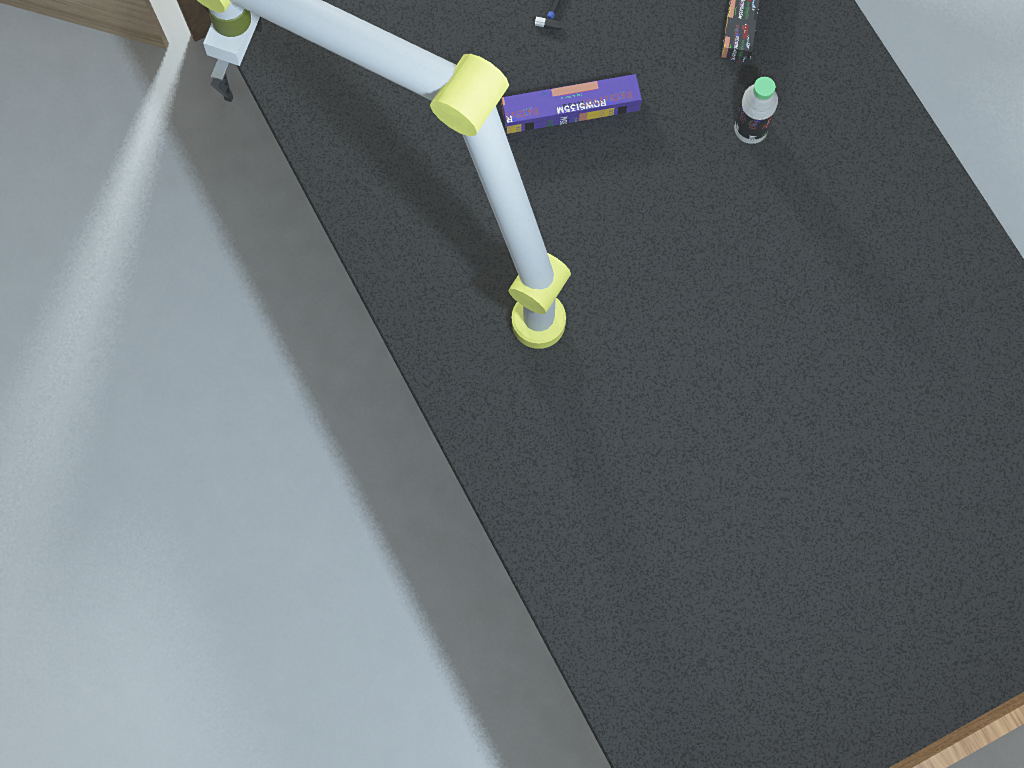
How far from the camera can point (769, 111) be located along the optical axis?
2357mm

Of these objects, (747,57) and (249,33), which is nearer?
(249,33)

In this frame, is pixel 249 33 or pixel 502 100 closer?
pixel 249 33

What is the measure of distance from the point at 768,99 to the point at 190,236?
1.32 metres

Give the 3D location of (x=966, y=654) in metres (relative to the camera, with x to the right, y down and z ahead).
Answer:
(0.632, 0.376, 2.253)

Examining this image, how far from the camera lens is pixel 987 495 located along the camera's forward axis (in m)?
2.31

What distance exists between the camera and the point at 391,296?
2397 mm

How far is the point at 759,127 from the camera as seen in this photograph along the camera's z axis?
2.40 meters

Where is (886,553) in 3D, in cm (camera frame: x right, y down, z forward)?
(53.0, 24.0, 229.1)

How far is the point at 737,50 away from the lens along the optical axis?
2459 millimetres

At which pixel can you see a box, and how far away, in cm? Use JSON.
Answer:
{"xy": [571, 103], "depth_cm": 243.4}

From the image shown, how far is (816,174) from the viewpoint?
2.44 metres

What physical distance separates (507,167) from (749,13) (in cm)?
77.1

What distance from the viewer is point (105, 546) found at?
9.929 ft

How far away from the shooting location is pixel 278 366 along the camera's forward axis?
3116 millimetres

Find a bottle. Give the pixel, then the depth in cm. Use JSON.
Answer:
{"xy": [756, 111], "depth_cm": 235.5}

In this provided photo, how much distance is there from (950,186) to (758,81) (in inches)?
13.89

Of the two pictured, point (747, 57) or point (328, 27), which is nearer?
point (328, 27)

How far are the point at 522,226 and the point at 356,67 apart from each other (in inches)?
24.72
